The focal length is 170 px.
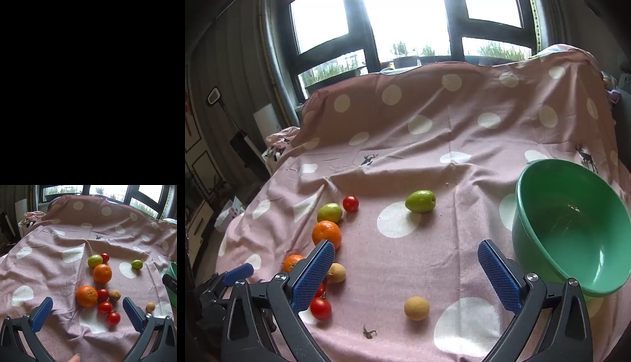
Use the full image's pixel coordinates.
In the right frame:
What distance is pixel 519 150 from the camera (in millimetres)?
335

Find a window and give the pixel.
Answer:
(408, 28)

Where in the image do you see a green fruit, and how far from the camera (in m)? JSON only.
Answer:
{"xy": [421, 201], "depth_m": 0.247}

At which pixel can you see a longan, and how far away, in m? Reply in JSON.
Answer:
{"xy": [416, 308], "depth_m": 0.139}

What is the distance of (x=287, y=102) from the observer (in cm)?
85.8

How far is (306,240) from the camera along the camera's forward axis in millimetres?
239

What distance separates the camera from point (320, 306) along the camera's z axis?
0.15 meters

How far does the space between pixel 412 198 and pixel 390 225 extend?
0.173 ft

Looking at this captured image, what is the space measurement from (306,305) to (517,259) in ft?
0.65

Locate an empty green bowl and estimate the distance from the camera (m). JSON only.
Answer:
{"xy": [528, 195], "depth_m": 0.200}

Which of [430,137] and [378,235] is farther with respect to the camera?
[430,137]

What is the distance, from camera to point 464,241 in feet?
0.62

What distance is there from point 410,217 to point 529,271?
18.3 centimetres

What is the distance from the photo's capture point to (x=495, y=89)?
42.3 cm

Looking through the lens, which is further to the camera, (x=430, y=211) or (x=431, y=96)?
(x=431, y=96)

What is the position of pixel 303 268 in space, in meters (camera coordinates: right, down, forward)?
(-0.057, 0.042, 0.075)

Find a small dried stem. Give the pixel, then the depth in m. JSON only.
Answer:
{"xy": [369, 333], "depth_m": 0.135}

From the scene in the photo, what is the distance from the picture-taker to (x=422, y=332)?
132mm

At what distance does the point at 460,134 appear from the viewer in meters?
0.41

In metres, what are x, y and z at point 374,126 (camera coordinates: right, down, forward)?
(-0.107, -0.207, 0.520)

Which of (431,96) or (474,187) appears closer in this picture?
(474,187)

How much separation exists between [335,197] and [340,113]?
38.7 cm
